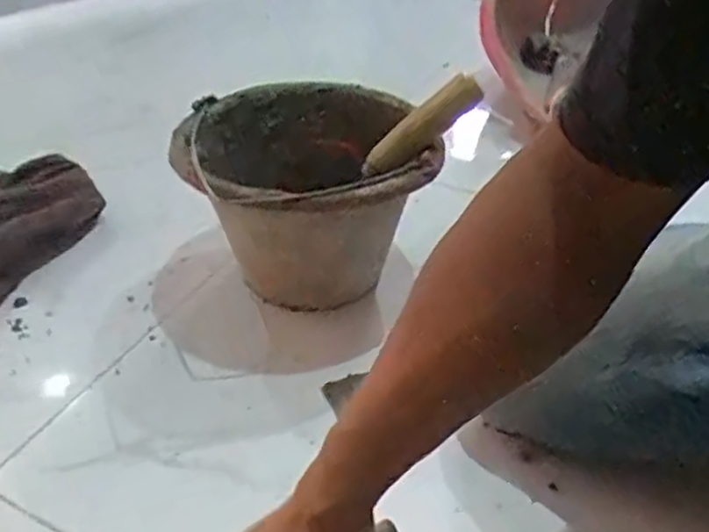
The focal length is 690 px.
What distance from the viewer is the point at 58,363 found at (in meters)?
0.650

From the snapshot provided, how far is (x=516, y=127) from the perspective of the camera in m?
1.191

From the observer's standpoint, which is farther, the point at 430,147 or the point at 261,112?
the point at 261,112

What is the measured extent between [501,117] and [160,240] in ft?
1.989

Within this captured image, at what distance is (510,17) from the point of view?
1.132 meters

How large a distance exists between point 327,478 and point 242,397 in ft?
0.852

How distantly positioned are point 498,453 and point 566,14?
0.987 m

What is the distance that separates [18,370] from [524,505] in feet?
1.529

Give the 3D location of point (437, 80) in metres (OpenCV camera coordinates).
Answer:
(0.314, -0.704, 2.600)

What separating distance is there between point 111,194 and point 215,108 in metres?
0.218

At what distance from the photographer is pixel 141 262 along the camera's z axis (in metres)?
0.916

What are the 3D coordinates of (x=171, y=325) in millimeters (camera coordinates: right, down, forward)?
(-183, 59, 687)

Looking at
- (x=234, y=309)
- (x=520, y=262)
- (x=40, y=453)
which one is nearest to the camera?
(x=520, y=262)

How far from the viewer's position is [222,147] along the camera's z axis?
69.9 cm

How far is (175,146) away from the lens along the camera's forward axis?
65.3cm

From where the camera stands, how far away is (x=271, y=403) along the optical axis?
0.609 metres

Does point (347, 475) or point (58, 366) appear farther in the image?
point (58, 366)

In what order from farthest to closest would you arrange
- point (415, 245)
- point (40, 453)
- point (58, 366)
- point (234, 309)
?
point (415, 245) > point (234, 309) > point (58, 366) > point (40, 453)

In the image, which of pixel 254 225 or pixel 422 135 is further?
pixel 422 135

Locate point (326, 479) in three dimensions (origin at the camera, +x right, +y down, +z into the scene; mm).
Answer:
(-15, 115, 369)

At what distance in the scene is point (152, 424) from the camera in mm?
581

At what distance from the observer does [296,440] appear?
0.585 metres

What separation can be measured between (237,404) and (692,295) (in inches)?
14.83
